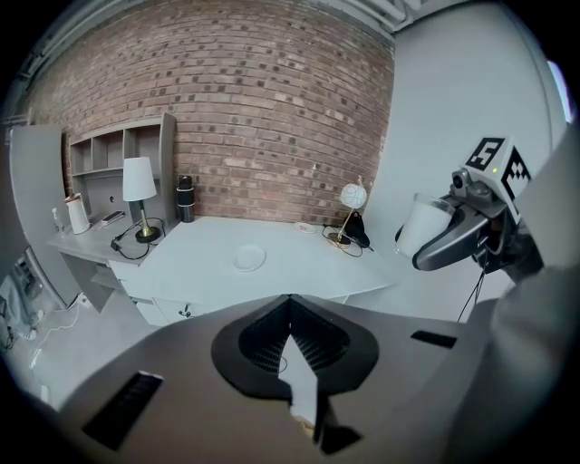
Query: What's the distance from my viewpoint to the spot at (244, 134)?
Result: About 632 mm
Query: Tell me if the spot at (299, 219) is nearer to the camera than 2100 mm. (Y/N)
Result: Y
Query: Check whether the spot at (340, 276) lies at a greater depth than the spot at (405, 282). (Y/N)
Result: N
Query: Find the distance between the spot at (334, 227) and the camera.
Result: About 1023 mm
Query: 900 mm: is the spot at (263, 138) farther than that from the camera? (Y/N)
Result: N
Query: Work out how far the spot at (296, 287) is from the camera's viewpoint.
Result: About 441 mm
